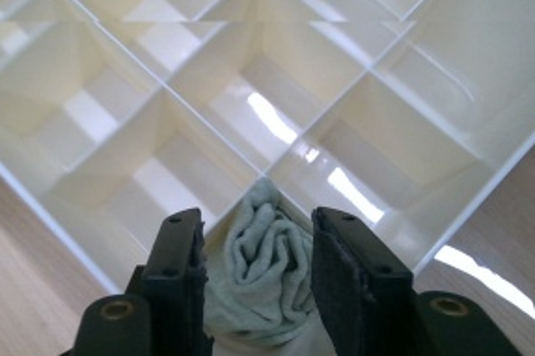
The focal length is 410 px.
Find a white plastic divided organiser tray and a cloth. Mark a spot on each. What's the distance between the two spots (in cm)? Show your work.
White plastic divided organiser tray: at (364, 125), depth ≈ 19.7 cm
Cloth: at (260, 308), depth ≈ 14.9 cm
Offset across the image ≈ 9.5 cm
Depth offset = 19.7 − 14.9 = 4.8 cm
Distance = √(offset across the image² + depth offset²) = √(9.5² + 4.8²) = 10.6 cm
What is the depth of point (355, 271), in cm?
7.3
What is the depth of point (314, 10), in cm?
21.8
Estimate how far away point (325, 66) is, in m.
0.185
